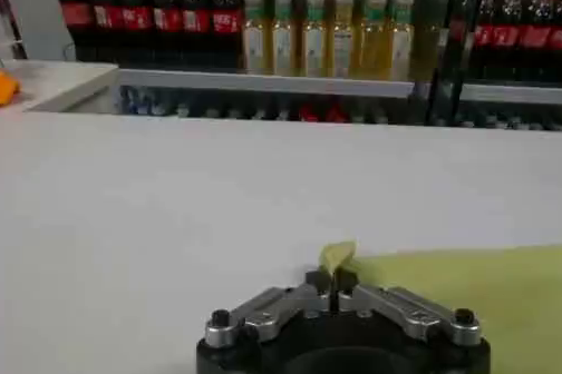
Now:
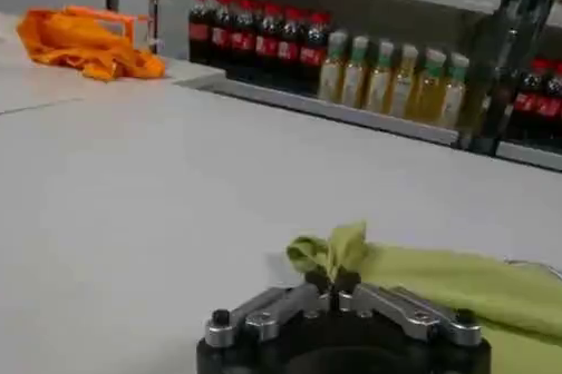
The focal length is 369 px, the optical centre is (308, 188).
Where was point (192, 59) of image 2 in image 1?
[77, 51]
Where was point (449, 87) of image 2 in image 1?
[396, 31]
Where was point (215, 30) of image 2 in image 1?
[98, 9]
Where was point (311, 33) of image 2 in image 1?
out of view
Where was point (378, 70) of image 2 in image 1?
[311, 26]
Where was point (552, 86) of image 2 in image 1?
[508, 10]
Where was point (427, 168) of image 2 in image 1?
[405, 178]
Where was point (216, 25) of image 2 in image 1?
[97, 1]
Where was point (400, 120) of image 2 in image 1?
[347, 81]
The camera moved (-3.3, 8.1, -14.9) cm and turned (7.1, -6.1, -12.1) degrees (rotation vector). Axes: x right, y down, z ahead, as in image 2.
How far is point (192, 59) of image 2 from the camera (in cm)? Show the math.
Match in image 1: (77, 51)
Lens distortion: small
With the camera's turn undone = (77, 51) rotated by (-7.1, 6.1, 12.1) degrees = (162, 70)
Disparity in x = 162 − 192 = -30 px
Pixels from centre = 162 − 308 = -146 px
Depth = (focal length × move right − pixels from centre × move ahead) ÷ disparity = (369 × (-3.3) − (-146) × (-14.9)) ÷ (-30) = (-1217.7 − 2175.4) ÷ (-30) = -3393.1 ÷ (-30) = 113.1 cm
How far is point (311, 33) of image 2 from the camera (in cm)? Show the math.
Match in image 1: out of view, so can't triangulate
Estimated depth ≈ 106.4 cm
